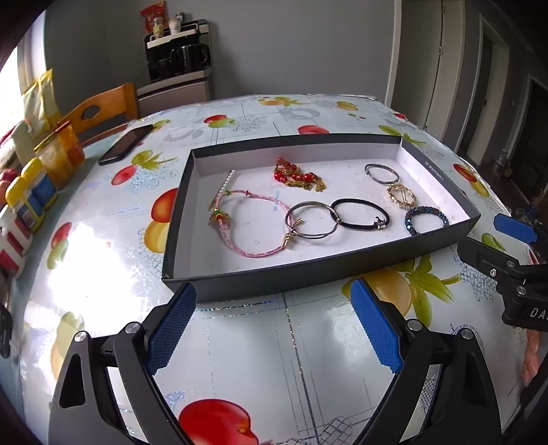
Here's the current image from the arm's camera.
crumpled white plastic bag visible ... N
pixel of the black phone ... (x=125, y=143)
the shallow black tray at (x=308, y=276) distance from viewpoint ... 0.14m
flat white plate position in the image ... flat white plate not visible
